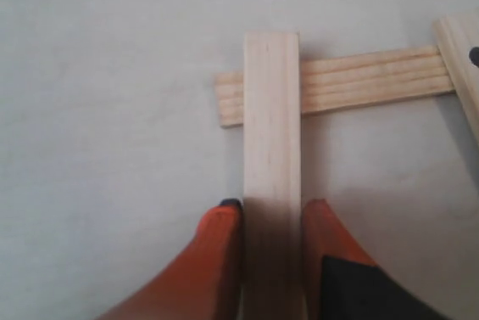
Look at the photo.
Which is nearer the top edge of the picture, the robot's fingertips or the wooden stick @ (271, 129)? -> The wooden stick @ (271, 129)
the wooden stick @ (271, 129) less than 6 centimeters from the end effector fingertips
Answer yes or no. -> Yes
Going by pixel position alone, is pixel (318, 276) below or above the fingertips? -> Below
